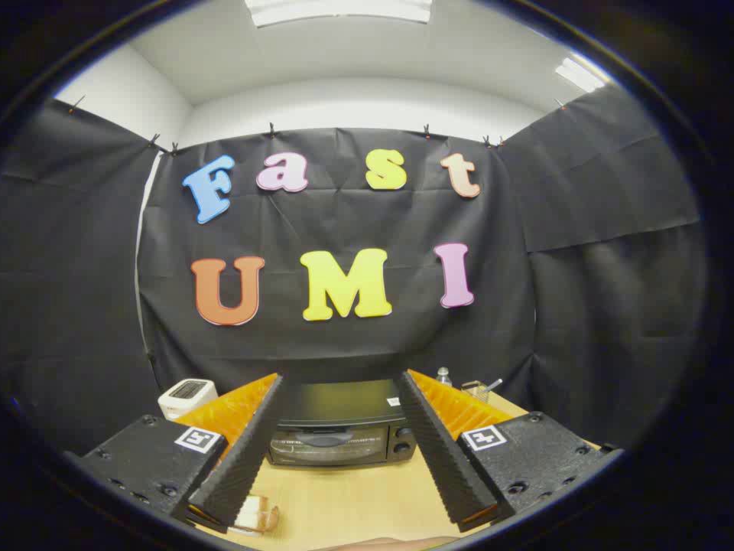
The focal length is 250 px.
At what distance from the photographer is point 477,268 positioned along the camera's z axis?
3.379ft

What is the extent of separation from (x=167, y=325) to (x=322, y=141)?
48.55 inches

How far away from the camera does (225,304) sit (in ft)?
2.817

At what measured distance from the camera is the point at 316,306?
0.928 meters

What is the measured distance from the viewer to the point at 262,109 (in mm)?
1076

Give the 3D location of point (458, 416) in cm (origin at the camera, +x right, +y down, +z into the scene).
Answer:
(4.2, 6.9, 8.4)

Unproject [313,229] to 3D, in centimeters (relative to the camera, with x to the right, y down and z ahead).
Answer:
(-21.9, -21.9, 97.9)

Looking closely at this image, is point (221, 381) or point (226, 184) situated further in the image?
point (226, 184)

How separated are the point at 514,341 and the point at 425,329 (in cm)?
49.2

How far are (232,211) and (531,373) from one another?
172.0 cm

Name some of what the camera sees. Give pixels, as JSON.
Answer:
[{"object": "table", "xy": [345, 497]}]

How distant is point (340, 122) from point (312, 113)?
19.5 cm

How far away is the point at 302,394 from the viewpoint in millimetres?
542

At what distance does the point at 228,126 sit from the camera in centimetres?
102.6

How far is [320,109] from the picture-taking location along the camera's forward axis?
1118mm

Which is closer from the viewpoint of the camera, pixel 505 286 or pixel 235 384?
pixel 235 384

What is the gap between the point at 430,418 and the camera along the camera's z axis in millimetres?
85
